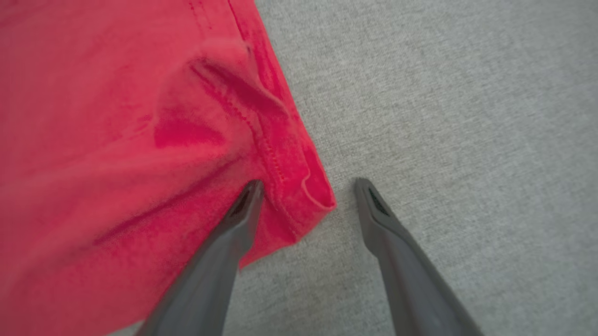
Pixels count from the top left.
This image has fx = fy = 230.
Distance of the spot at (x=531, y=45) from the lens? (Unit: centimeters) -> 12 cm
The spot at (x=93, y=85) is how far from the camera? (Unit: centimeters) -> 10 cm
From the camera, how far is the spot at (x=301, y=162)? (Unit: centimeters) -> 10 cm
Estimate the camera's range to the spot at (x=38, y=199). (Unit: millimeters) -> 92 mm
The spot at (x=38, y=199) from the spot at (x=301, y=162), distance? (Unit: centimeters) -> 11 cm
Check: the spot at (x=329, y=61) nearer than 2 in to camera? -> nope
